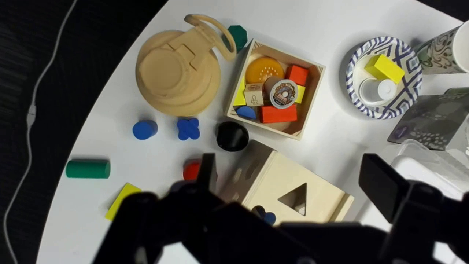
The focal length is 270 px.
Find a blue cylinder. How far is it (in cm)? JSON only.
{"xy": [144, 129], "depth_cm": 41.6}
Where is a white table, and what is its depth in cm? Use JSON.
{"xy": [109, 143], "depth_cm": 47.4}
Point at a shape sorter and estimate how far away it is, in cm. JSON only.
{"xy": [285, 177], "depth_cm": 38.0}
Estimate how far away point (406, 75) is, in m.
0.521
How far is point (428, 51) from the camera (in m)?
0.482
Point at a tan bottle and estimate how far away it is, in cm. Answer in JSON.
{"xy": [176, 84], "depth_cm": 22.9}
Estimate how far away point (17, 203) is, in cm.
116.8
